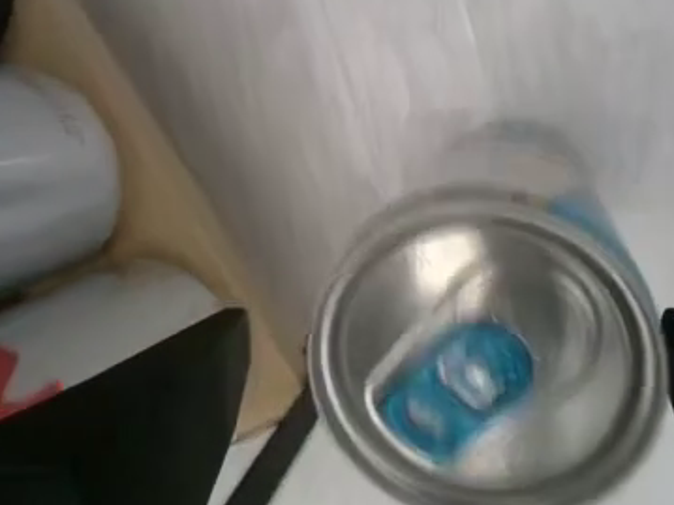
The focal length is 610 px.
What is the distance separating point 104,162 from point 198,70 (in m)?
0.065

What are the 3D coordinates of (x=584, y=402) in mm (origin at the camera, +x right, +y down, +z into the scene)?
(40, 24, 96)

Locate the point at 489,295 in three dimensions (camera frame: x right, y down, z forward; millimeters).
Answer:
(25, 7, 98)

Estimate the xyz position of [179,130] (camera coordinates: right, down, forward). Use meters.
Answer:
(-0.059, -0.046, 0.235)

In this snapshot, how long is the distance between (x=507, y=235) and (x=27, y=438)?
0.069 metres

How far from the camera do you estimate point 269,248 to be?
237 millimetres

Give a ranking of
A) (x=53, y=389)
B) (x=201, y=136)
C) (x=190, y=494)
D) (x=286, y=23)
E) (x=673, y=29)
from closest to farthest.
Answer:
1. (x=190, y=494)
2. (x=53, y=389)
3. (x=673, y=29)
4. (x=286, y=23)
5. (x=201, y=136)

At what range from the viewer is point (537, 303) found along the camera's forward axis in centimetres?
9.6

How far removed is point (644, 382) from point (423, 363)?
0.117 feet

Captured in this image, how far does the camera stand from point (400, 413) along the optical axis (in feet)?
0.336

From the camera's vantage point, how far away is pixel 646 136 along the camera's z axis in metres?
0.186

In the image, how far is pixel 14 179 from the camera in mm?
150

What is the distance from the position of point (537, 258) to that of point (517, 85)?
0.117 m

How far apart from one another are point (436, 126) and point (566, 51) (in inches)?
1.90

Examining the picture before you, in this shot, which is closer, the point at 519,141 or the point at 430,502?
the point at 430,502

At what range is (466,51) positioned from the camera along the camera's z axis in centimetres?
19.6

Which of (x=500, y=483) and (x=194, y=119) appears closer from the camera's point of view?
(x=500, y=483)

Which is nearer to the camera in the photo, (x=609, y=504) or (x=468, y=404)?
(x=468, y=404)

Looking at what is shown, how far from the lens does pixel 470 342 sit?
99 millimetres

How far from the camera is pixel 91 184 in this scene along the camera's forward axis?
174 millimetres

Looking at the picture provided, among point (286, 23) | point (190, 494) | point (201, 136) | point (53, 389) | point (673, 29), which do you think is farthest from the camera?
point (201, 136)

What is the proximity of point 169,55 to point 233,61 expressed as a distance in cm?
2.6

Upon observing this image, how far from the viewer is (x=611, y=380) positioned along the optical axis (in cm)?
9.5
